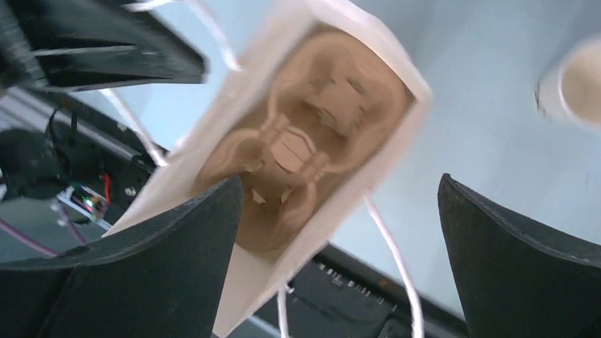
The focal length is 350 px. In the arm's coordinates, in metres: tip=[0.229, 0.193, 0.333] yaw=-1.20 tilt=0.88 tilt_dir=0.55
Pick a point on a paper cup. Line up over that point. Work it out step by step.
Paper cup: pixel (598, 93)
Spot straight below the gripper: (392, 151)
Error right in the image: about 0.229 m
Error up in the image: about 0.069 m
Image right, in the arm's axes = (cos(yaw), sin(yaw)) = (cos(-1.20), sin(-1.20)) = (0.362, -0.932)
Image up, in the arm's axes = (-sin(yaw), cos(yaw)) = (0.932, 0.362)
Move = error right * image right + error up * image up = 0.229 * (0.362, -0.932) + 0.069 * (0.932, 0.362) = (0.147, -0.188) m
Goal = tip + move = (0.229, 0.193) + (0.147, -0.188) = (0.376, 0.005) m
Distance to move = sqrt(0.147^2 + (-0.188)^2) = 0.239 m
Lined up before the move (within 0.02 m)? 0.239 >= 0.02, so no
